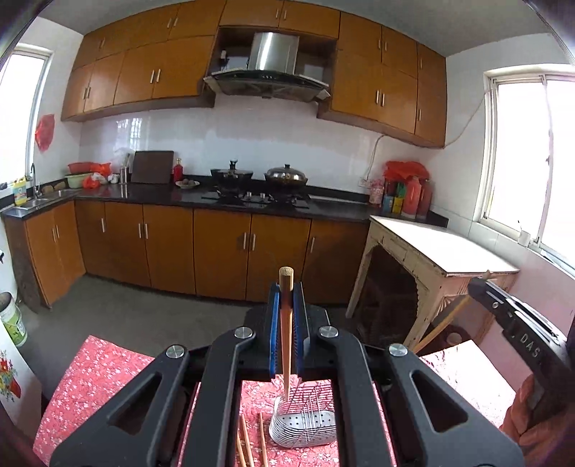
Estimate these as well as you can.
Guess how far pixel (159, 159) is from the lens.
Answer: roughly 162.0 centimetres
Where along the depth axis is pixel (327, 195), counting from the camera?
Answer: roughly 193.2 centimetres
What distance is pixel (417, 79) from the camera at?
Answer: roughly 128.7 centimetres
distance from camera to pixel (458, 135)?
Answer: roughly 131.2 centimetres
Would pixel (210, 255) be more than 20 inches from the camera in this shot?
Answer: yes
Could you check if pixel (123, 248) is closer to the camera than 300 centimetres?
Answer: yes
